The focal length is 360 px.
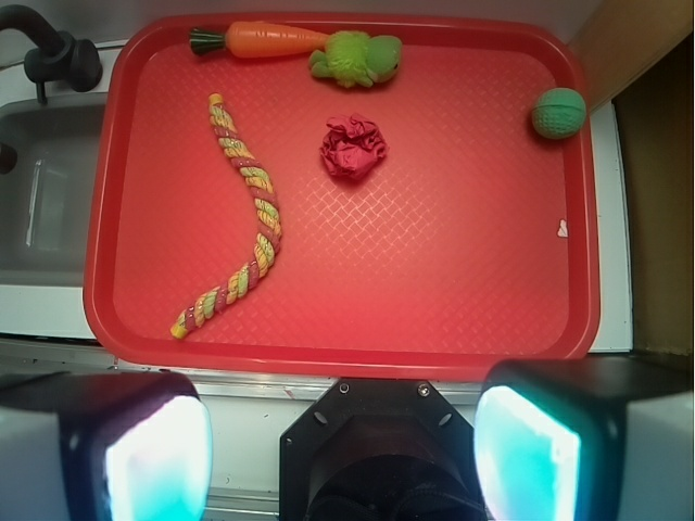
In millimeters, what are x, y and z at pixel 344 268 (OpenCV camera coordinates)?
(12, 2, 289)

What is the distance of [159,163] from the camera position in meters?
0.30

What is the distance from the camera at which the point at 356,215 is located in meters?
0.29

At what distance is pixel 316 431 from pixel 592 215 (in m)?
0.27

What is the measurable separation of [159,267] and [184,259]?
0.02 metres

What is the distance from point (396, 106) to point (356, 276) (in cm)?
14.9

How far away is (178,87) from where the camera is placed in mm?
309

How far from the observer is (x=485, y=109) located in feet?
0.99

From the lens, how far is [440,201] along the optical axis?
29.3cm

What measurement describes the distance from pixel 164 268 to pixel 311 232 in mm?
125

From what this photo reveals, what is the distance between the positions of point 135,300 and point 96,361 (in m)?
0.07

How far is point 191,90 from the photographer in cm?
30.8

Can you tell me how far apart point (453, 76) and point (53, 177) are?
374 mm

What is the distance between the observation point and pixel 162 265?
0.29 metres

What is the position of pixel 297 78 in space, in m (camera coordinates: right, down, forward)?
(-0.029, -0.163, 0.307)

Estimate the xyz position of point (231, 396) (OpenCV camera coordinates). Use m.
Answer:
(-0.080, 0.106, 0.287)

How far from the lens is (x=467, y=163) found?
11.65 inches

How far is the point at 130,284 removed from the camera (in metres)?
0.29
